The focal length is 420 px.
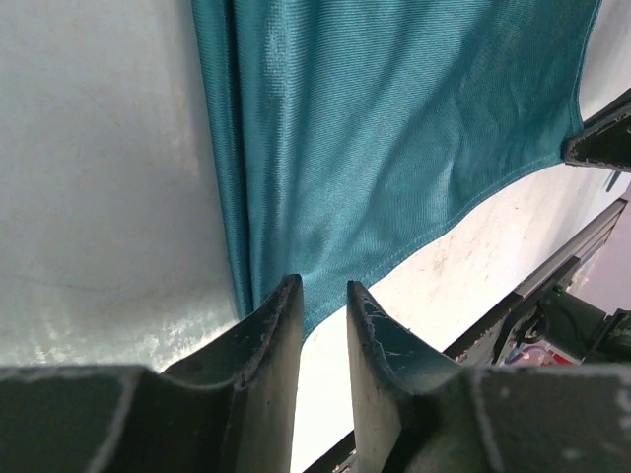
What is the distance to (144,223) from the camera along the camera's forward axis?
10.3cm

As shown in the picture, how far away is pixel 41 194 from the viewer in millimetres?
85

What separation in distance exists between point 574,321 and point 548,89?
13.03 inches

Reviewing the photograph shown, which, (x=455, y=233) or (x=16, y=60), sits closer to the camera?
(x=16, y=60)

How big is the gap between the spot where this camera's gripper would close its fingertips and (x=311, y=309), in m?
0.020

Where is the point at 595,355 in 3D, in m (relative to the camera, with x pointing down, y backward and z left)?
(0.125, -0.435, -0.295)

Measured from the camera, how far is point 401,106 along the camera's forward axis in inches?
5.89

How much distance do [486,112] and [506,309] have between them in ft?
0.937

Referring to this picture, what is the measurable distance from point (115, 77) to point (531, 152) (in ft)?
0.756

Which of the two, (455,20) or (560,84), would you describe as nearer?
(455,20)

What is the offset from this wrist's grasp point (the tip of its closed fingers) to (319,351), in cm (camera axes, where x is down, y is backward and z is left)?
(3.4, -4.3, 0.0)

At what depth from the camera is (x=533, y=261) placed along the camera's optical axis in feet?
1.350

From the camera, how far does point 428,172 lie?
0.596 ft

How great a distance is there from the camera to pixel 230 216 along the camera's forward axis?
0.117 metres

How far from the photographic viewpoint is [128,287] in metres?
0.108

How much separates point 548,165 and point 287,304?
214mm

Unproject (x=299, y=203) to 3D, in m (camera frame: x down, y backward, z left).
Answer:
(-0.010, -0.134, 0.005)

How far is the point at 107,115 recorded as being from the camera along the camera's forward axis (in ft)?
0.283

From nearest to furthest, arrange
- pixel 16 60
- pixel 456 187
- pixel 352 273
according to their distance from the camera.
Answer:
pixel 16 60 → pixel 352 273 → pixel 456 187

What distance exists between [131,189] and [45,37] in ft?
0.110

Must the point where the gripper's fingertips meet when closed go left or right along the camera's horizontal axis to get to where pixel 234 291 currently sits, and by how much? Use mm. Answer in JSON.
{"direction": "left", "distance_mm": 28}

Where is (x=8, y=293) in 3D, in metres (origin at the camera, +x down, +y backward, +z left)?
(0.012, -0.088, 0.064)

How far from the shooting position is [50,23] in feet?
0.241

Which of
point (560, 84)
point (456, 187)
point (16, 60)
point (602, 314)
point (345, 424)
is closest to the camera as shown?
point (16, 60)

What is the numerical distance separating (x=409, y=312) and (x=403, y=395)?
0.200 metres

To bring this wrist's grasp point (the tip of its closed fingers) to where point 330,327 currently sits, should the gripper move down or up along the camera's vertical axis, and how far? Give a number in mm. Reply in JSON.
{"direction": "down", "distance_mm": 22}

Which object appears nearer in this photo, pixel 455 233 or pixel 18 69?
pixel 18 69
